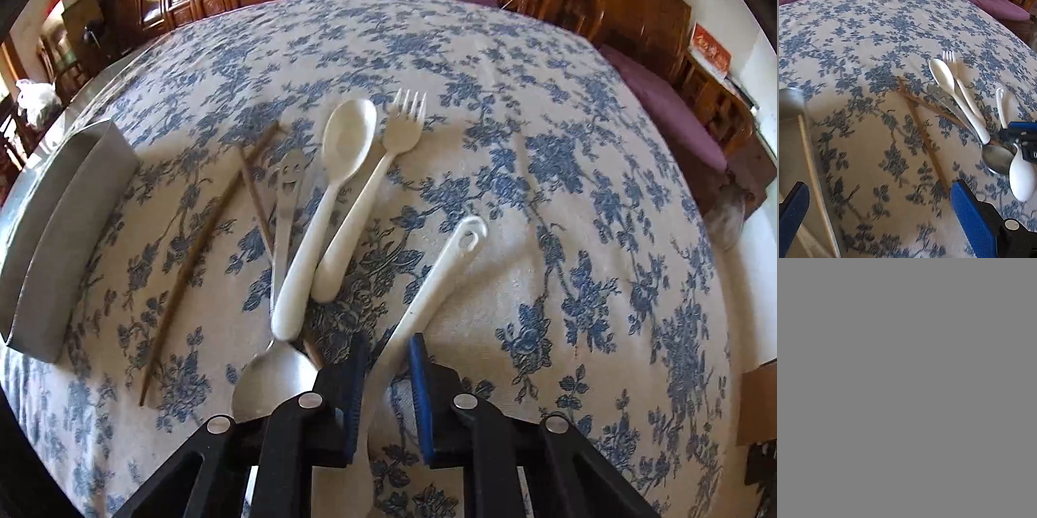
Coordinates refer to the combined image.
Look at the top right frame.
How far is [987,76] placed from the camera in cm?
34.3

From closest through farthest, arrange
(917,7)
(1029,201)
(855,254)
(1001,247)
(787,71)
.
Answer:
1. (1001,247)
2. (855,254)
3. (1029,201)
4. (787,71)
5. (917,7)

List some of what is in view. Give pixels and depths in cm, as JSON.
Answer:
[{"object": "blue-flowered cloth", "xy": [847, 41], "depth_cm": 35.8}]

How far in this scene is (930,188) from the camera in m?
0.216

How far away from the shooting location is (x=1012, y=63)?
0.386 m

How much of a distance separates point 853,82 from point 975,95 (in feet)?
0.618

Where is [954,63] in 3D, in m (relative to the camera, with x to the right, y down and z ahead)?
(0.082, -0.112, 0.340)

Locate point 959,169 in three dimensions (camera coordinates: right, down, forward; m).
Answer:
(0.060, 0.047, 0.233)

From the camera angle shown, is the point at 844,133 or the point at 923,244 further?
the point at 844,133

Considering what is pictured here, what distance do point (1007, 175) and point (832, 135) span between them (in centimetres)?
22.3

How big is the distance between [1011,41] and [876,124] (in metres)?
0.436

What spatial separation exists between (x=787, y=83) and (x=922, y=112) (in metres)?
0.212

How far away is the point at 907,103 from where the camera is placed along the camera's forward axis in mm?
281

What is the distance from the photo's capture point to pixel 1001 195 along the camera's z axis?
0.220 meters

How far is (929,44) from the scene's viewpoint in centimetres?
37.8

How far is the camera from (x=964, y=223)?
9.6 centimetres

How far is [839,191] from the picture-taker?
20.0 centimetres

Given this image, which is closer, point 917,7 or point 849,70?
point 849,70
